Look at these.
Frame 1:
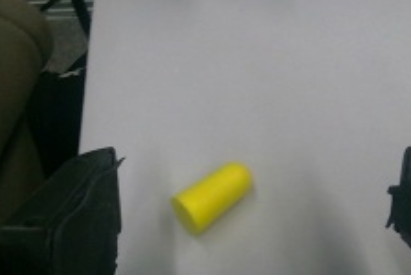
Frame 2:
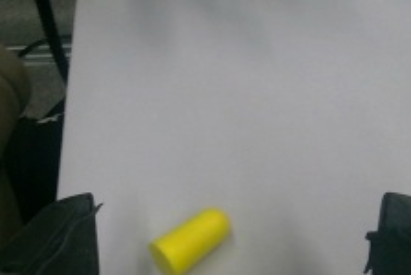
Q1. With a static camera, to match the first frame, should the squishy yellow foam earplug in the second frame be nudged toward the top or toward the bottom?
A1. Toward the top.

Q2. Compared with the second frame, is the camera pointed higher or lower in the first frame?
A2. Lower.

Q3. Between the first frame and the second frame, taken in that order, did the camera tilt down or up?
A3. Up.

